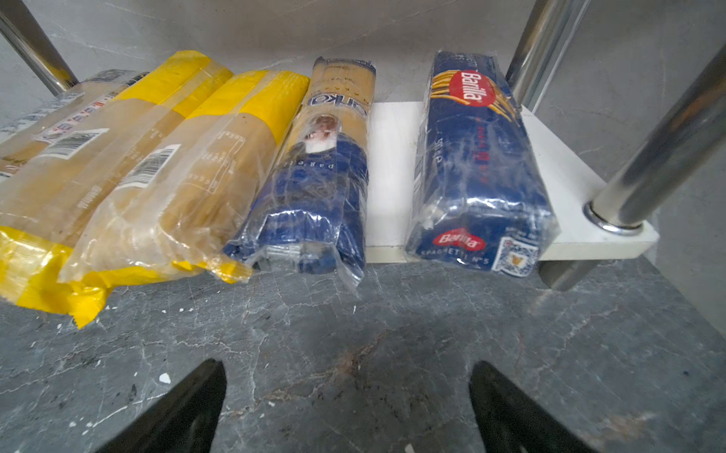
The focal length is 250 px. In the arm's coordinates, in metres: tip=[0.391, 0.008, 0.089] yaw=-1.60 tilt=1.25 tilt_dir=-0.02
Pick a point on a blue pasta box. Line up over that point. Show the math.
Blue pasta box: pixel (477, 157)
Where the gripper would land: (347, 419)
Error right in the image ≈ 0.070 m
Error up in the image ≈ 0.086 m
Image right, in the arm's axes = (cos(yaw), sin(yaw)) = (cos(-1.60), sin(-1.60)) = (-0.029, -1.000)
Image up, in the arm's axes = (-sin(yaw), cos(yaw)) = (1.000, -0.029)
Move = error right × image right + error up × image up = 0.070 × (-0.029, -1.000) + 0.086 × (1.000, -0.029) = (0.084, -0.072) m
New position = tip + move = (0.391, 0.008) + (0.084, -0.072) = (0.475, -0.064) m
Length of the move = √(0.084² + (-0.072)²) = 0.111 m
Lined up before moving (within 0.02 m)? 0.111 ≥ 0.02, so no
